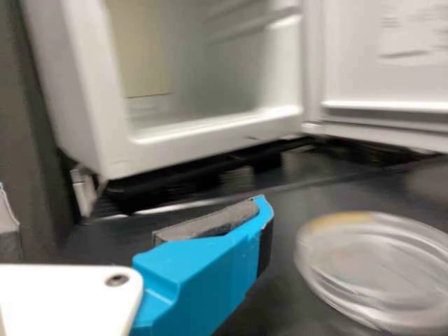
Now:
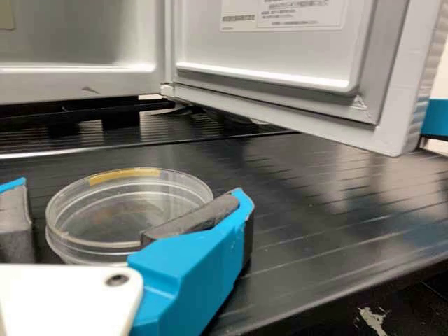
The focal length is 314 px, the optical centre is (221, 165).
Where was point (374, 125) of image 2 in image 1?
out of view
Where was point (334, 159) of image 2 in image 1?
out of view
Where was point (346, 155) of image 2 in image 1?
out of view
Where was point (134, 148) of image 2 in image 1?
[301, 187]
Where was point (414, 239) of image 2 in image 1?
out of view
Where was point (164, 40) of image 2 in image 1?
[306, 84]
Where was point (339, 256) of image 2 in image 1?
out of view
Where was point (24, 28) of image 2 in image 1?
[177, 92]
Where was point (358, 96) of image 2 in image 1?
out of view
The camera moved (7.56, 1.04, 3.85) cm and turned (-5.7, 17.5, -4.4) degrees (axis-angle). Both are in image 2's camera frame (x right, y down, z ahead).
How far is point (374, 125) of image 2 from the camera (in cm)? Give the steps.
Match in image 1: out of view, so can't triangulate
Depth by eye ≈ 22.6 cm
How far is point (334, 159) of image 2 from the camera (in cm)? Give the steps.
Match in image 1: out of view, so can't triangulate
Depth by eye ≈ 33.9 cm
